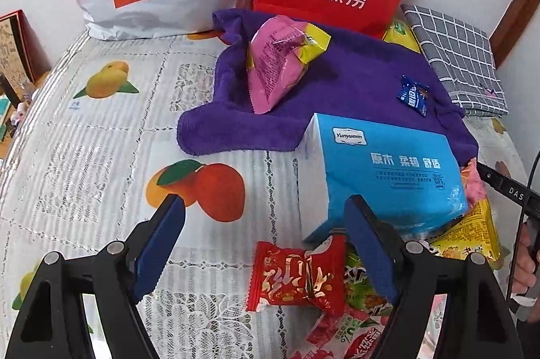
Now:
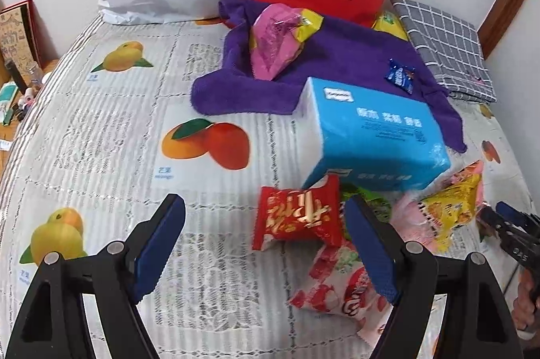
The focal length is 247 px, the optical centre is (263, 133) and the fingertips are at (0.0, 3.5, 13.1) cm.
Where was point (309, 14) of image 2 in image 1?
[315, 31]
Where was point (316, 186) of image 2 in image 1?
[319, 251]
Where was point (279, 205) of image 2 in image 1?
[276, 270]
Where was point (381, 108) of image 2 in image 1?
[397, 151]
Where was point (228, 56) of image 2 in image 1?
[220, 83]
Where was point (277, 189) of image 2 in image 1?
[274, 246]
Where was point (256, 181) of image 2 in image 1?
[251, 235]
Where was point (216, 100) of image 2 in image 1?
[207, 137]
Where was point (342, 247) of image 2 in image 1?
[344, 315]
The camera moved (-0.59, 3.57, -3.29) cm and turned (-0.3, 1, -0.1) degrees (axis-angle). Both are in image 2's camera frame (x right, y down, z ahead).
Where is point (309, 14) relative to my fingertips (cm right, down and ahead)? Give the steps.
Match in image 1: (315, 31)
Lens distortion: too large to triangulate
Depth by eye ≈ 25.9 cm
Right of the camera ≈ 5.3 cm
Down from the camera ≈ -13.8 cm
Offset = (right, down, depth) - fingertips = (5.3, -13.8, 25.9) - (0.0, 3.5, 13.1) = (5.3, -17.3, 12.8) cm
If I closed now, would that point be between the fingertips? no
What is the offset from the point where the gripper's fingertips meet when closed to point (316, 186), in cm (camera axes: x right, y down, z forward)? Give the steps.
Match in image 1: (319, 251)
Lens distortion: too large to triangulate
Depth by eye ≈ 17.7 cm
Right of the camera ≈ 3.9 cm
Down from the camera ≈ 4.0 cm
Offset = (right, down, depth) - fingertips = (3.9, 4.0, 17.7) - (0.0, 3.5, 13.1) = (3.9, 0.5, 4.6) cm
If I closed now, would that point be between the fingertips? no
